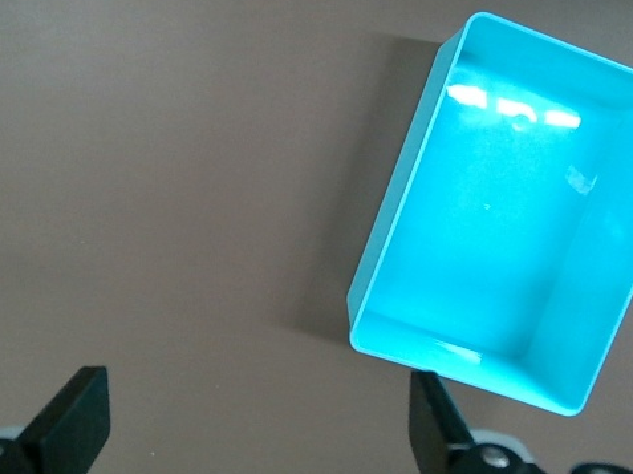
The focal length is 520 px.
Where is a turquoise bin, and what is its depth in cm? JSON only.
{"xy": [547, 153], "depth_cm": 55.7}
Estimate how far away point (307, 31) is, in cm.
52.8
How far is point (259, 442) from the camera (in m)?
0.583
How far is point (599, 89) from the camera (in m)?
0.512
